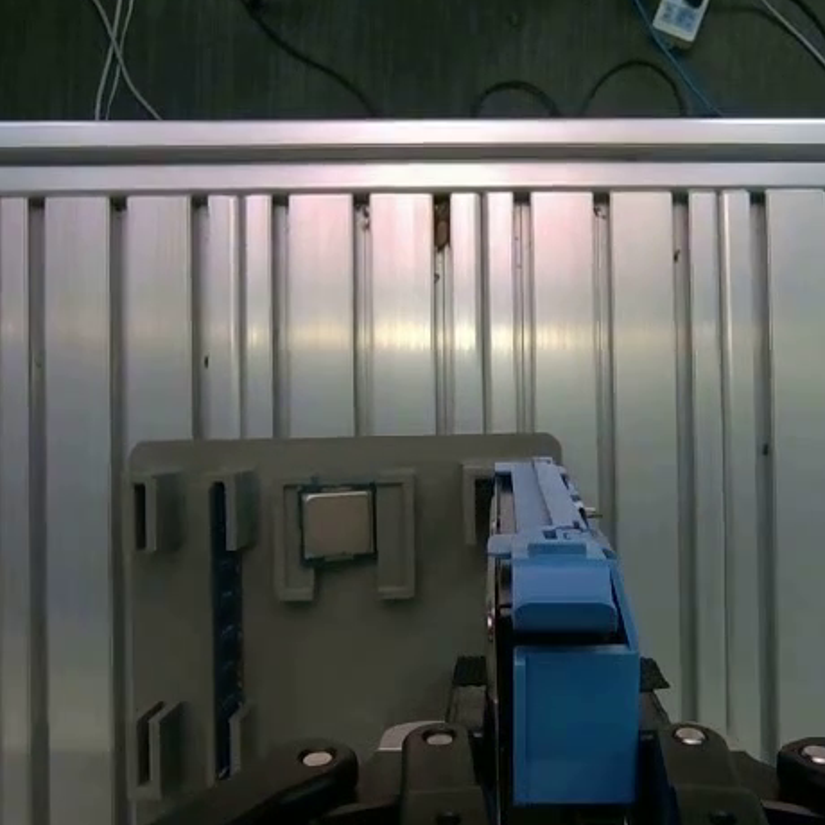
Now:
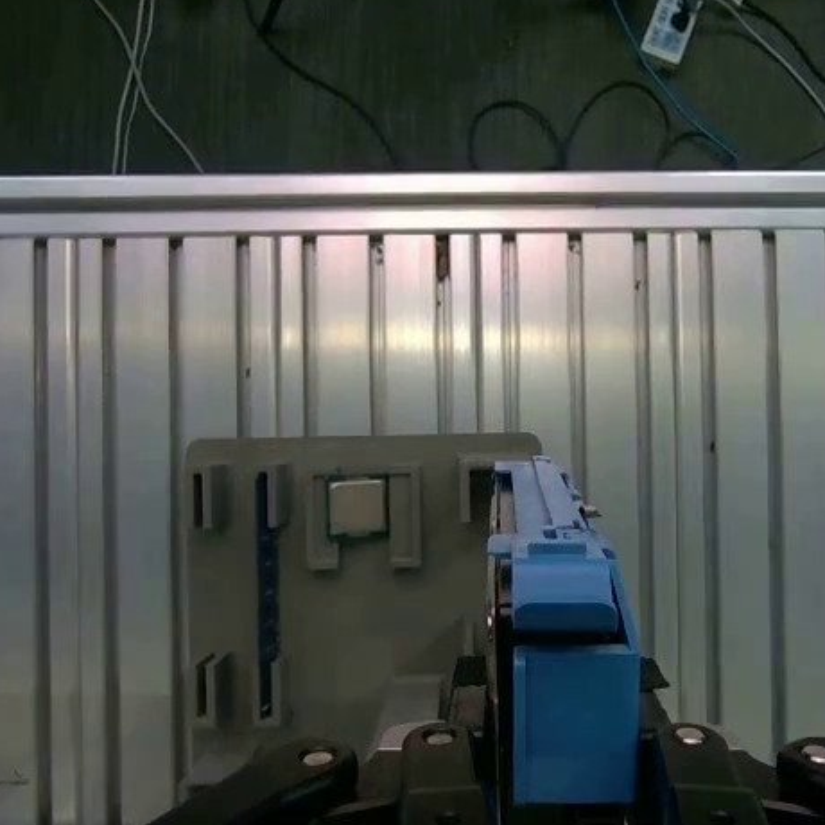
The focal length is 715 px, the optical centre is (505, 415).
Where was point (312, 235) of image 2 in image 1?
[284, 195]
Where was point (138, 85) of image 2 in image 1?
[119, 64]
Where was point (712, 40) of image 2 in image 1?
[728, 17]
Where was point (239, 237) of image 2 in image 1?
[195, 197]
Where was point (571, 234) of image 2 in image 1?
[596, 193]
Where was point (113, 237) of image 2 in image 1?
[42, 196]
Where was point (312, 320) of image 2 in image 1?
[284, 298]
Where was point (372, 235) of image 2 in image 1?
[356, 195]
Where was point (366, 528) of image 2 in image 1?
[349, 550]
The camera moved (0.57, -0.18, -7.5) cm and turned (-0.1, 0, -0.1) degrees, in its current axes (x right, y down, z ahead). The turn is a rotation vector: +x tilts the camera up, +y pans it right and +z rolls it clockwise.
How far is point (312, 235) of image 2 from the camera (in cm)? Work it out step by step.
Same point in image 1: (284, 195)
Lens distortion: small
With the camera's turn undone = (284, 195) rotated by (0.1, 0, 0.1) degrees = (284, 193)
Shift in y = 193 - 235 = -42 px
Pixels from centre = 193 - 415 = -222 px
Depth = (focal length × move down - pixels from centre × move ahead) / shift = (715 × (-0.18) - (-222) × (-7.5)) / (-42) = (-128.7 - 1665) / (-42) = -1793.7 / (-42) = 42.7 cm
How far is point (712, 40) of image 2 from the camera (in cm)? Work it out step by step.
Same point in image 1: (728, 17)
Lens distortion: small
With the camera's turn undone = (728, 17) rotated by (0.1, 0, 0.1) degrees = (729, 16)
Shift in y = 16 - 40 = -24 px
Pixels from centre = 16 - 415 = -399 px
Depth = (focal length × move down - pixels from centre × move ahead) / shift = (715 × (-0.18) - (-399) × (-7.5)) / (-24) = (-128.7 - 2992.5) / (-24) = -3121.2 / (-24) = 130.0 cm
